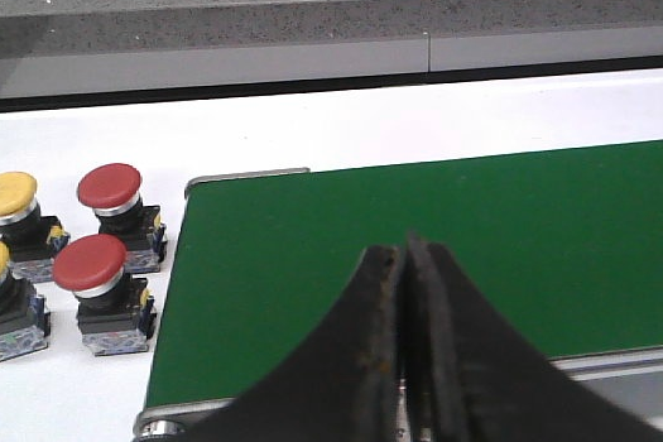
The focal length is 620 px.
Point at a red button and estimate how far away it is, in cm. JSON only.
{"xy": [110, 186], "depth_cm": 38.7}
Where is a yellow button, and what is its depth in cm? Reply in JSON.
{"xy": [14, 186], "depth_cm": 38.8}
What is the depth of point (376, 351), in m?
0.08
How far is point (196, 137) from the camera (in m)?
0.54
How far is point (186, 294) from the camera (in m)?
0.33
